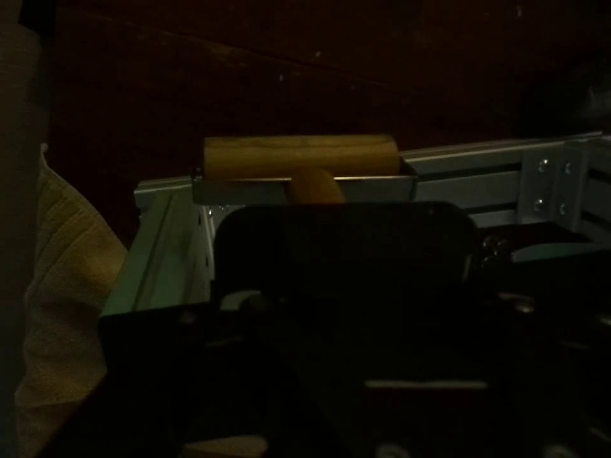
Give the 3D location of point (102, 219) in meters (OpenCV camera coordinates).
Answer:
(-0.206, -0.010, 0.461)

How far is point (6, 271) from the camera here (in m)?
1.231

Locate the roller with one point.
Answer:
(301, 161)

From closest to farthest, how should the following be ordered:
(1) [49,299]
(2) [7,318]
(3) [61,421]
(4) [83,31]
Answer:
(4) [83,31] → (1) [49,299] → (3) [61,421] → (2) [7,318]

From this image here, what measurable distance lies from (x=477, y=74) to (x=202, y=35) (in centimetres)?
27.1

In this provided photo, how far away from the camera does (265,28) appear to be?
0.426 metres

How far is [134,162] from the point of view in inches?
17.66

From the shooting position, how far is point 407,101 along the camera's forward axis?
47.5 centimetres

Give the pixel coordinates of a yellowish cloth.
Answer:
(80, 280)

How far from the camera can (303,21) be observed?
16.92 inches

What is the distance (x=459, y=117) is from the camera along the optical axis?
490 millimetres

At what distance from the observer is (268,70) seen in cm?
44.0

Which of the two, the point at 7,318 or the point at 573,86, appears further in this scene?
the point at 7,318

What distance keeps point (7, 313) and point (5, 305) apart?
1.03 inches

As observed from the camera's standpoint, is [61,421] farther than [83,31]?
Yes

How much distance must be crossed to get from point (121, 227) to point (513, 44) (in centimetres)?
43.0

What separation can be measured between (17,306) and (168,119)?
112.1 cm

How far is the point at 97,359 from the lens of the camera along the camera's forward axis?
0.506 meters

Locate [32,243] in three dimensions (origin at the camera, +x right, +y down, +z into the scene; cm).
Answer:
(-73.8, 3.9, 121.2)
